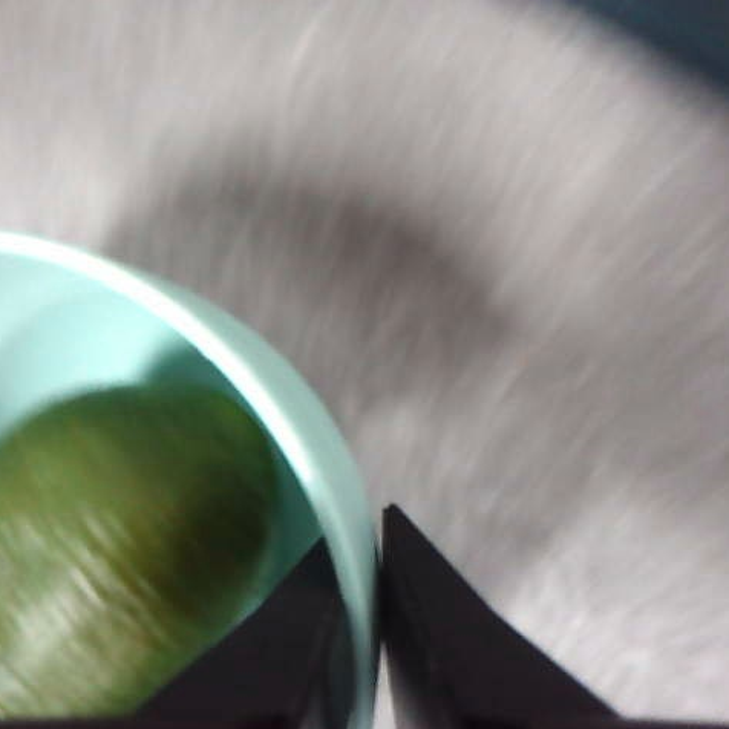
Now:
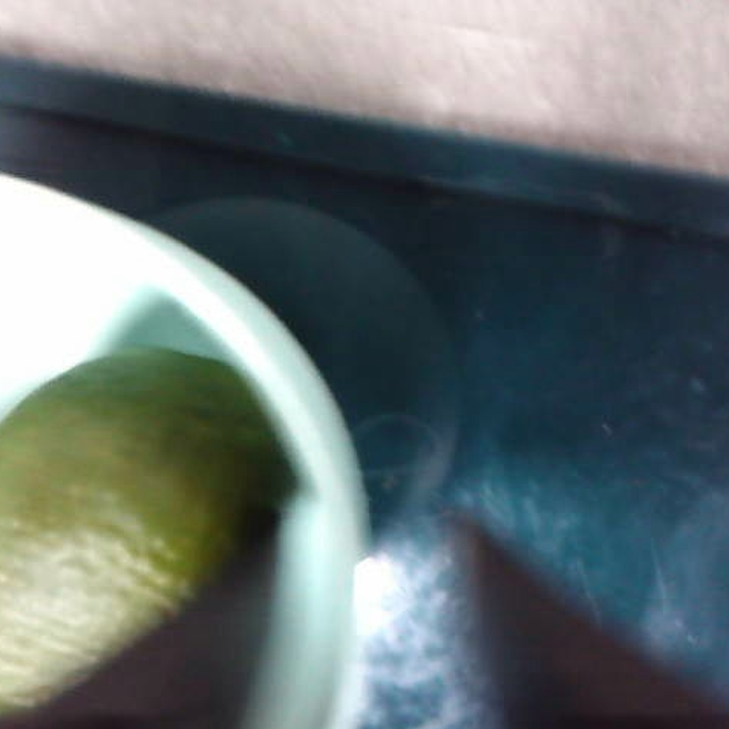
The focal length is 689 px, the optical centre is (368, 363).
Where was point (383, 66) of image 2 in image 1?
out of view
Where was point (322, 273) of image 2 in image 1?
out of view
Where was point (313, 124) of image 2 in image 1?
out of view
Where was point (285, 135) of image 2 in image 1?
out of view
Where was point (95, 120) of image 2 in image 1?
out of view
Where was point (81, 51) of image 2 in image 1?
out of view
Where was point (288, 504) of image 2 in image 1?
moved
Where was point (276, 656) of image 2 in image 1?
on the gripper
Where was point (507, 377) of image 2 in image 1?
out of view
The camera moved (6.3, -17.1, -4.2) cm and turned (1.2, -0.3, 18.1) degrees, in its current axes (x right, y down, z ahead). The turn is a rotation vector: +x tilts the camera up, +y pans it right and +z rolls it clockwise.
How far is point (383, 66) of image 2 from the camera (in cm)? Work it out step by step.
Match in image 1: out of view, so can't triangulate
Depth by eye ≈ 12.6 cm
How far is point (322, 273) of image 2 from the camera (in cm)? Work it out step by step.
Match in image 1: out of view, so can't triangulate
Depth by eye ≈ 13.5 cm
